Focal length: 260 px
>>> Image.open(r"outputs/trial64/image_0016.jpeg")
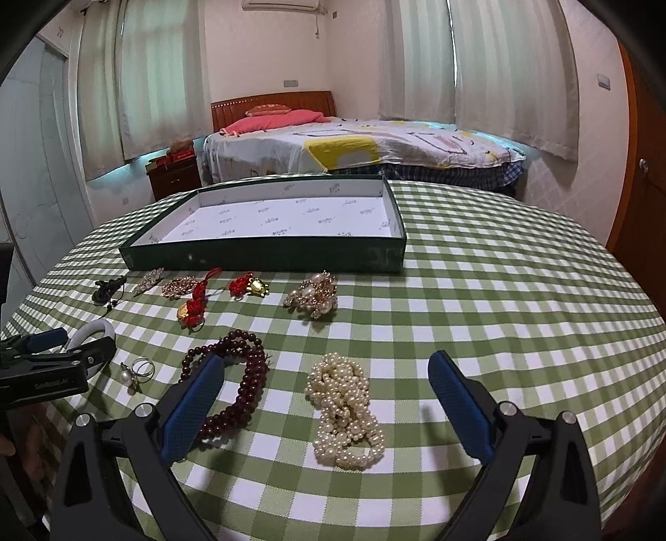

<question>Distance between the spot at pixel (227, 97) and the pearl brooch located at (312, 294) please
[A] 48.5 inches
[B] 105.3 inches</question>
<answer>[B]</answer>
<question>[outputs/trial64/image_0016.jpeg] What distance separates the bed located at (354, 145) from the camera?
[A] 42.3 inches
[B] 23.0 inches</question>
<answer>[B]</answer>
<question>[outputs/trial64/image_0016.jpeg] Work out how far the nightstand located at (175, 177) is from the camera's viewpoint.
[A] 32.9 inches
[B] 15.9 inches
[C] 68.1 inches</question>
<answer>[C]</answer>
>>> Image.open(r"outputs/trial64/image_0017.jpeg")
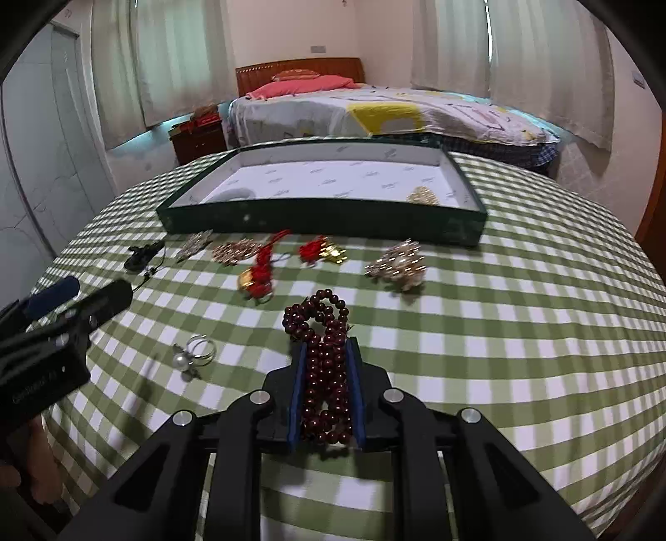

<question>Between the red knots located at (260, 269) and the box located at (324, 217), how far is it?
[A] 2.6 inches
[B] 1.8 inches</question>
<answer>[A]</answer>
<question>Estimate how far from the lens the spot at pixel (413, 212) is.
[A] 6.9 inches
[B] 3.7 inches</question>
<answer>[A]</answer>
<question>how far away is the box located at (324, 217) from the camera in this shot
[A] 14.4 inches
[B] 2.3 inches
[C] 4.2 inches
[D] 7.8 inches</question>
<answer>[D]</answer>
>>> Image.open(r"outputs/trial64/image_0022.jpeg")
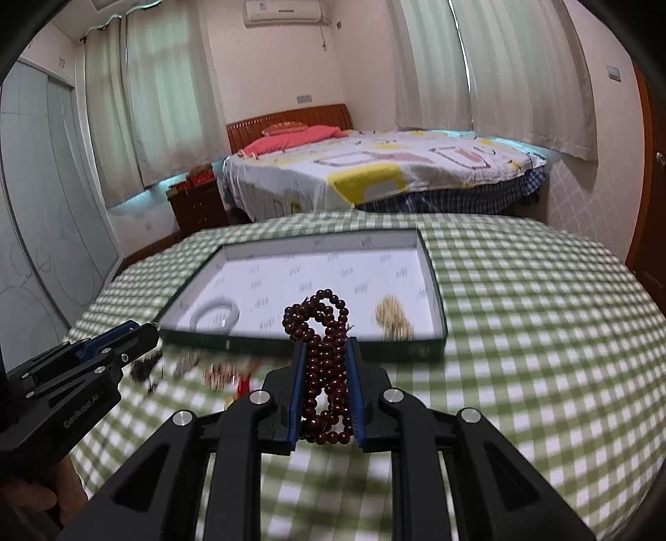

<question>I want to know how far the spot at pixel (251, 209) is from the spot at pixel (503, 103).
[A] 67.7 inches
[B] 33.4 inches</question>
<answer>[A]</answer>
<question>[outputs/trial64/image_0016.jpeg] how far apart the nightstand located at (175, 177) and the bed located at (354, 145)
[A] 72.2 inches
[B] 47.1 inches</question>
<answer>[A]</answer>
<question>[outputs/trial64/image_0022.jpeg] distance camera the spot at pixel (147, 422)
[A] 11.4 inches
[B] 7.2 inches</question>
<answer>[B]</answer>
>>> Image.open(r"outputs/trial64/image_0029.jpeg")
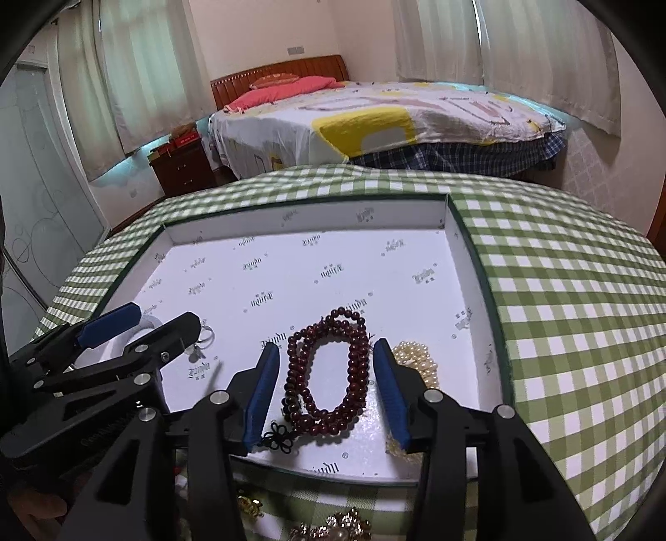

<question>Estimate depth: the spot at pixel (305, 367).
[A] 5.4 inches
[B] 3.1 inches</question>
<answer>[A]</answer>
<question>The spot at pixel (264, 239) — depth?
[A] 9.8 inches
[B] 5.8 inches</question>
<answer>[A]</answer>
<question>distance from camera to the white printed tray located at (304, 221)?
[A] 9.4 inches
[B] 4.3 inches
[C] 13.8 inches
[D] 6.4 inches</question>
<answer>[A]</answer>
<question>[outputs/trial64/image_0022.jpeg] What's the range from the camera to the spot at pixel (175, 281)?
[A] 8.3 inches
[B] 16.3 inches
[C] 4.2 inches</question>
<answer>[B]</answer>
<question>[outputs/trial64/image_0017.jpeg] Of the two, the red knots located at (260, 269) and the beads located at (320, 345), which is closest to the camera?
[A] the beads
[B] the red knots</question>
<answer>[A]</answer>
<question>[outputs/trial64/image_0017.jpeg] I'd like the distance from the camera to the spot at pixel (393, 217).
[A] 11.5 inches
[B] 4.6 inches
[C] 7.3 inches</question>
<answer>[C]</answer>
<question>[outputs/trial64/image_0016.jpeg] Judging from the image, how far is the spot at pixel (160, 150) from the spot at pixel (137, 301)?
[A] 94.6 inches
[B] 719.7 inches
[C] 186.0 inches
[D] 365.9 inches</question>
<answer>[A]</answer>
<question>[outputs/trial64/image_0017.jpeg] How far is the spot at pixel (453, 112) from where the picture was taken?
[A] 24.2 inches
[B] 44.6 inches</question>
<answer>[A]</answer>
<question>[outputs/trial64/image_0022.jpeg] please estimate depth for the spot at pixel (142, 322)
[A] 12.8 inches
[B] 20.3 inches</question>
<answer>[A]</answer>
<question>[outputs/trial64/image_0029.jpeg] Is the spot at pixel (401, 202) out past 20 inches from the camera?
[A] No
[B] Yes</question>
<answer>[A]</answer>
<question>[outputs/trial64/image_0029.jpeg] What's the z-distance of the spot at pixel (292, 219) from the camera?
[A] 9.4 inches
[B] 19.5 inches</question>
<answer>[A]</answer>
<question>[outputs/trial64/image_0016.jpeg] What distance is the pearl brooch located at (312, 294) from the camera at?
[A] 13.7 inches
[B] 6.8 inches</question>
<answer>[B]</answer>
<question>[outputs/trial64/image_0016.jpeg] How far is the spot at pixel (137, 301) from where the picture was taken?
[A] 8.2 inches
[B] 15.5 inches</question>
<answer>[A]</answer>
